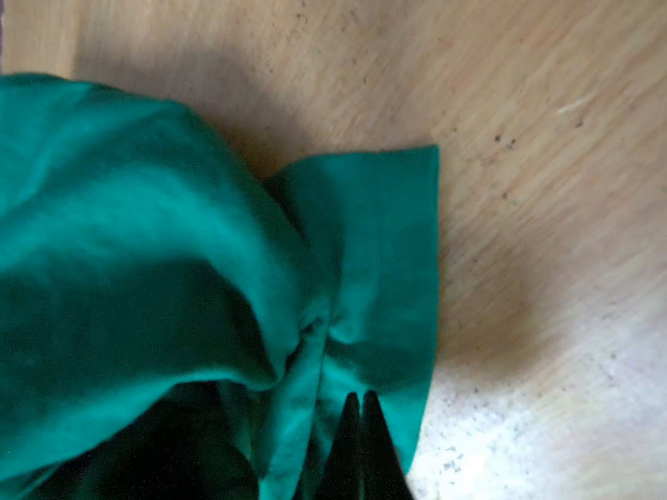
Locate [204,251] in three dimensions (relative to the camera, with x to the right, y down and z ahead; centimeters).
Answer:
(-3.9, 0.0, 8.9)

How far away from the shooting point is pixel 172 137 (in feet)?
0.281

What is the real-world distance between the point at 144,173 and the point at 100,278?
3.0 cm

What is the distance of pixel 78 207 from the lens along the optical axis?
0.081 meters

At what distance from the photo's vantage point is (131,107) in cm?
9.0

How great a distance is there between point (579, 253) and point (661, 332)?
0.025 meters

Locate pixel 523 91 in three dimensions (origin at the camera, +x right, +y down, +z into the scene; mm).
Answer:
(50, -39, 70)

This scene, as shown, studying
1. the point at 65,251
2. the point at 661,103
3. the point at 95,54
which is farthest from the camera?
the point at 95,54

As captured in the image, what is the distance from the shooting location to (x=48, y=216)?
81 millimetres

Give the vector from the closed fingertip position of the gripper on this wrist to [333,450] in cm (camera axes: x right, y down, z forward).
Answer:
(-0.5, -0.3, -2.6)

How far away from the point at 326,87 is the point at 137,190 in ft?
0.216

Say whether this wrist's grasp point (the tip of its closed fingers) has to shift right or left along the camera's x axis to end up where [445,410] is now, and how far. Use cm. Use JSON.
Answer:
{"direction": "right", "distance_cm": 3.4}

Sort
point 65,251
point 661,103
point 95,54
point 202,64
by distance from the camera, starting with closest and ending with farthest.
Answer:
point 661,103, point 65,251, point 202,64, point 95,54

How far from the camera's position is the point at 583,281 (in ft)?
0.231

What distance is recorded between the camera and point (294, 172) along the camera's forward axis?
0.104 meters

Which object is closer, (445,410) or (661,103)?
(661,103)

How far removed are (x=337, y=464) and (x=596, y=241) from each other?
3.23 inches

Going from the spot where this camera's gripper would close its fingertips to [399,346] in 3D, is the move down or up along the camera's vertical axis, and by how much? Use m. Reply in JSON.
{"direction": "up", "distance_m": 0.018}

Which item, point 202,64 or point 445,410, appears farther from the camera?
point 202,64

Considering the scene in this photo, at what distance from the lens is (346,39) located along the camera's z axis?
90mm

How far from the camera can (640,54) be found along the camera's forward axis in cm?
5.8

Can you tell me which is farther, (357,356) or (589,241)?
(357,356)

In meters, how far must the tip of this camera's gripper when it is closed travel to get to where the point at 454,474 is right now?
0.046

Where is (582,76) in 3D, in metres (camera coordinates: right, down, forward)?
(0.061, -0.040, 0.064)

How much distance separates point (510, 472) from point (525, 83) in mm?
110

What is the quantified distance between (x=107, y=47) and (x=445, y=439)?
0.764 feet

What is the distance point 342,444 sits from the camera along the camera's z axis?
7.1cm
